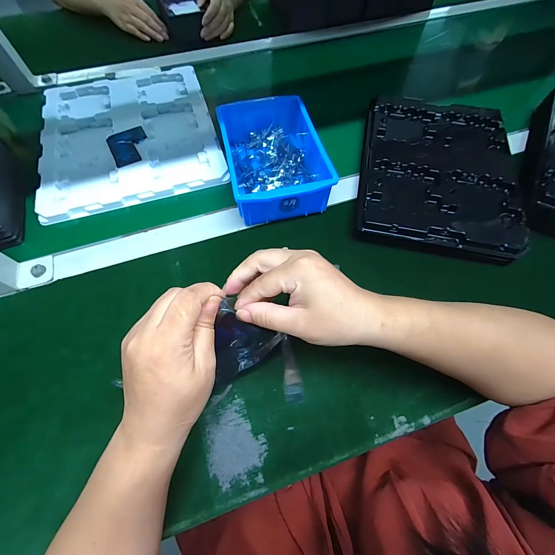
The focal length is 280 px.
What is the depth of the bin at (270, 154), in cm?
40.6
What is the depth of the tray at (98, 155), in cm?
47.1
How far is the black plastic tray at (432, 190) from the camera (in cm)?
42.0
